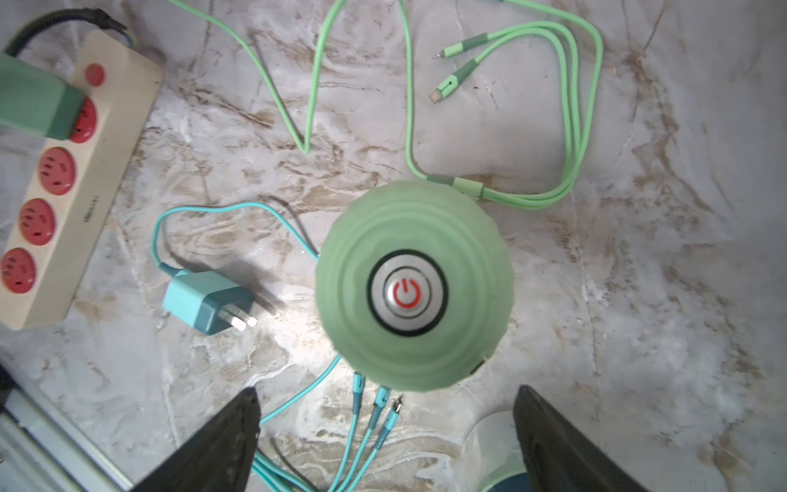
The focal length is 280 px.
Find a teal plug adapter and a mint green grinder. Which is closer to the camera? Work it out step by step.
Teal plug adapter: at (206, 299), depth ~ 19.3 cm
Mint green grinder: at (416, 272), depth ~ 9.7 cm
Comparison: 9.7 < 19.3
Closer: mint green grinder
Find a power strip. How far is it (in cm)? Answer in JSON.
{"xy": [75, 183], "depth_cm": 22.3}
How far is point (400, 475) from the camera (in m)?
0.216
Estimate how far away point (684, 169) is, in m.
0.181
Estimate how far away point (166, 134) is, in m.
0.240
